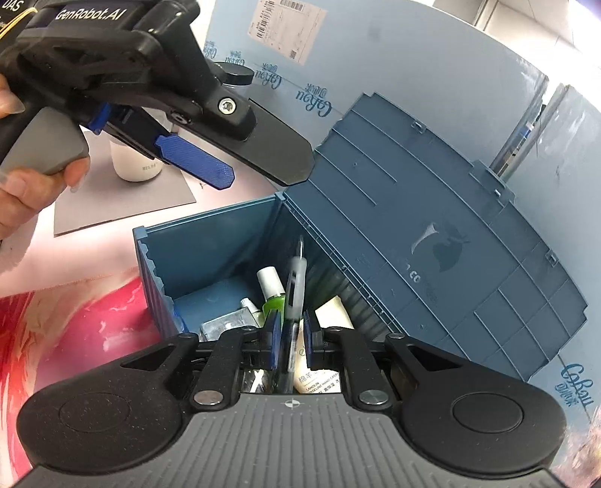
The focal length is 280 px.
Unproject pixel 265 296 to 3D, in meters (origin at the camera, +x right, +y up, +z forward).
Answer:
(-0.019, -0.035, 0.208)

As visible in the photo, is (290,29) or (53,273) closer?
(53,273)

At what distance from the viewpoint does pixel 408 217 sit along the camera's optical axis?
0.497 feet

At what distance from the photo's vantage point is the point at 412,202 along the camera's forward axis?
0.150 metres

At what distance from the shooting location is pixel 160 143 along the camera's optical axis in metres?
0.156

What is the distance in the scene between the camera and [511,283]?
0.116m

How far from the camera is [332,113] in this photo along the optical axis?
0.847ft

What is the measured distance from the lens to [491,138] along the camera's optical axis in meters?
0.154

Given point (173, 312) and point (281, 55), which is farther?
point (281, 55)

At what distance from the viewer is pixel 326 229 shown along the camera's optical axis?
0.181 meters

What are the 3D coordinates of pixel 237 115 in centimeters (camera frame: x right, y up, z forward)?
(-1.5, 3.8, 7.2)

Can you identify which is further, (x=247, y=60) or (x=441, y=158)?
(x=247, y=60)

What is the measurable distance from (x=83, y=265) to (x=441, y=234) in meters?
0.284

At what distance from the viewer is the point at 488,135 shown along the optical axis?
0.507 ft

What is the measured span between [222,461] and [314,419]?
0.021 metres

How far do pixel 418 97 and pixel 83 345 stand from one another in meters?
0.332

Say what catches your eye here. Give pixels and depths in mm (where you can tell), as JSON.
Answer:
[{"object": "green bottle", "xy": [272, 298], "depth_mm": 204}, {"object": "cream tube", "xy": [332, 309], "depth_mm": 176}, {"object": "pen", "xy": [294, 300]}, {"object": "open blue box", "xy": [210, 240], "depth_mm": 189}]

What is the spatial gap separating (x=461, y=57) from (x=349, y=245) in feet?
0.562
